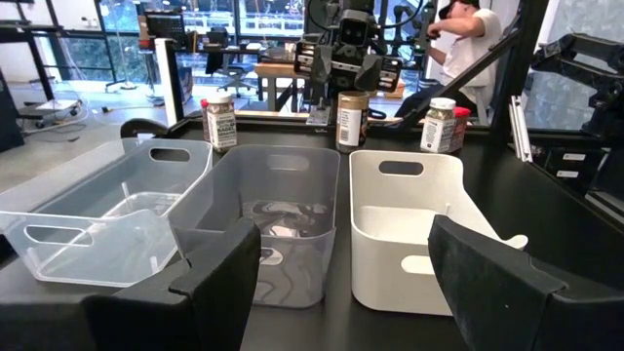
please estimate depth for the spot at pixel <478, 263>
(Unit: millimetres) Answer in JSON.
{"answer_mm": 78}
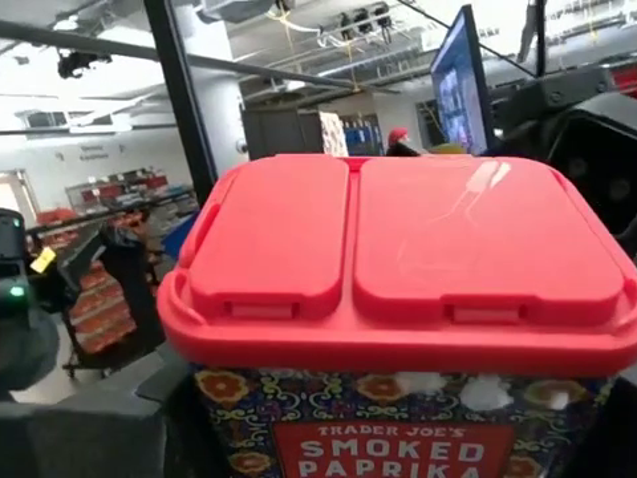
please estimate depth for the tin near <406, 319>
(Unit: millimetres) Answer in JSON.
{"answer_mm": 59}
